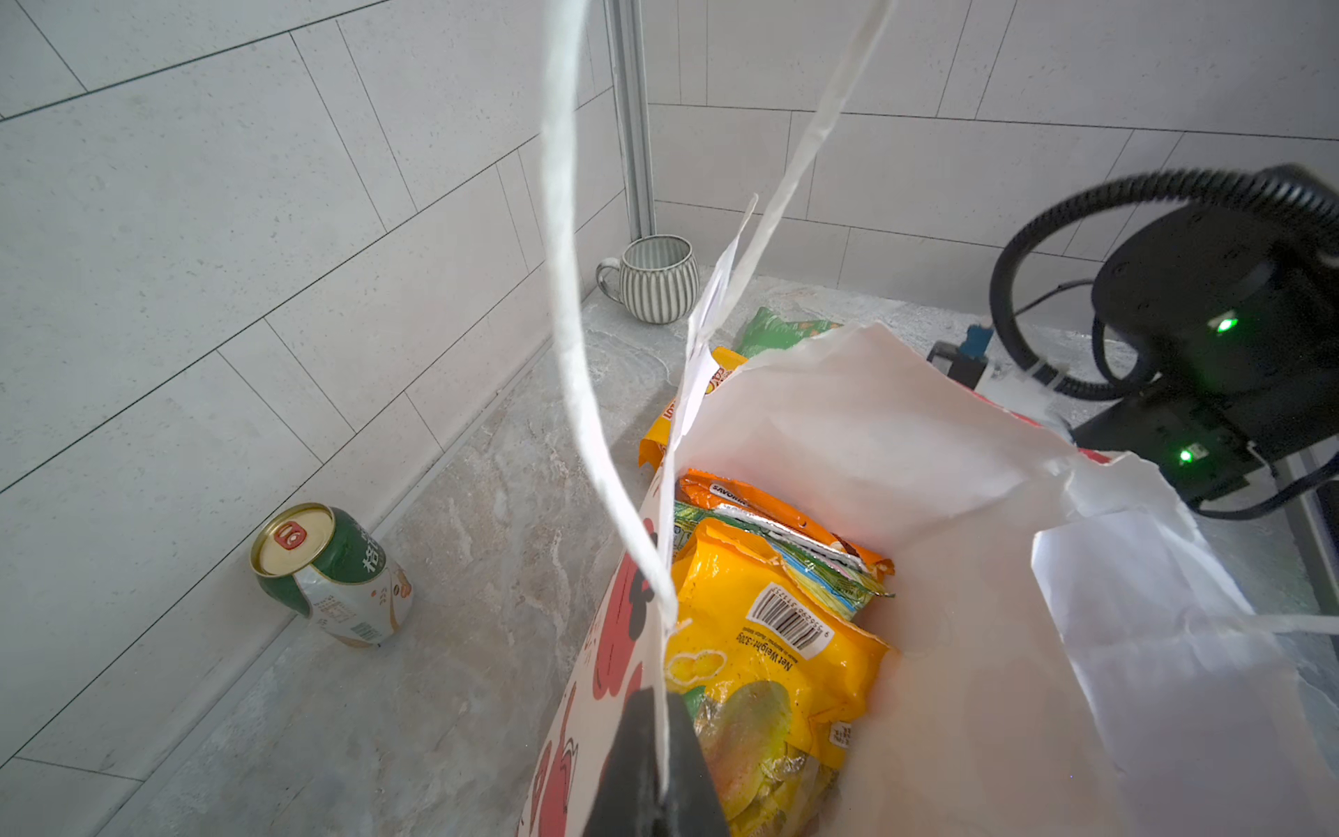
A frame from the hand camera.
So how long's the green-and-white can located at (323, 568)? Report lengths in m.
0.118 m
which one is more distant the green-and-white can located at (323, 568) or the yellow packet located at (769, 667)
the green-and-white can
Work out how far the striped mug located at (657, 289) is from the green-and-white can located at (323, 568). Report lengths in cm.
44.5 cm
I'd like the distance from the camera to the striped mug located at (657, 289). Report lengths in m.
0.591 m
